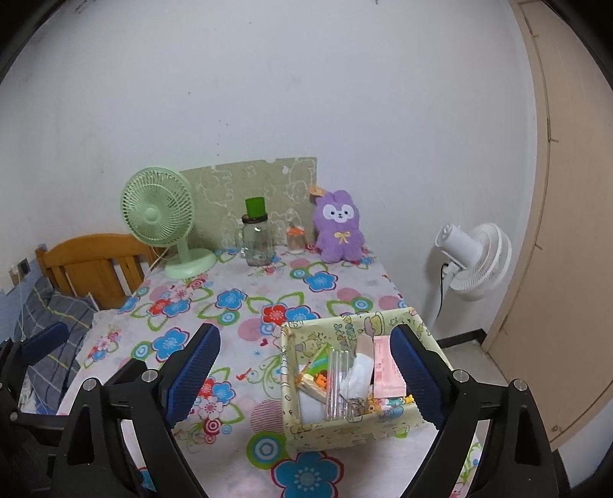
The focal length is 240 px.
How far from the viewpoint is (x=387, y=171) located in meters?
0.687

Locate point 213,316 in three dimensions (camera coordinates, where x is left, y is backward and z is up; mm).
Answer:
(191, -463, -114)

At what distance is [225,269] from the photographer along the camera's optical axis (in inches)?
25.26

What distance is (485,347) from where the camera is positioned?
1.063 meters

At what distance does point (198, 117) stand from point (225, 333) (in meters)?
0.619

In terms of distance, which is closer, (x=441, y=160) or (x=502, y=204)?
(x=441, y=160)

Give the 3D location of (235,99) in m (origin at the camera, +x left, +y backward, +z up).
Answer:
(0.203, -0.554, 0.480)

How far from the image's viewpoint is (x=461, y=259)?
64.9 centimetres

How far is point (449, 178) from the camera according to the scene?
2.294 feet

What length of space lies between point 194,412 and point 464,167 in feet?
3.397

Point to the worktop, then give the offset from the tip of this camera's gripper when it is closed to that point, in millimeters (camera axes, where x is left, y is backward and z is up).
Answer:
(245, 307), offset (128, -365, -59)

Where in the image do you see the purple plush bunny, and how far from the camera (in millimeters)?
[339,230], 637 millimeters

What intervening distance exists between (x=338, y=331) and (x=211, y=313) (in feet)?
0.967

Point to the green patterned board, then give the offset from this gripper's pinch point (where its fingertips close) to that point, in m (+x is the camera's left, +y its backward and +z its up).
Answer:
[249, 184], offset (0.170, -0.554, 0.276)

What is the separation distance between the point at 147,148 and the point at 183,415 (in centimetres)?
82.3

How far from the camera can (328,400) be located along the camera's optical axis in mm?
242

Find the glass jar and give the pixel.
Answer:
(259, 241)

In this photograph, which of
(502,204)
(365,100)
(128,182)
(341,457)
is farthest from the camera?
(502,204)

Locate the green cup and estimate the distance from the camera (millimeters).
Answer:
[256, 209], 591 millimeters

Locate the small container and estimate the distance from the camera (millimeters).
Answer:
(297, 238), 679 millimeters

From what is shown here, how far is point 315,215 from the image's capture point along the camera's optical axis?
26.72 inches

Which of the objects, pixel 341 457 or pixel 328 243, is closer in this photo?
pixel 341 457

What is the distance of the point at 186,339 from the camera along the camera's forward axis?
402 millimetres
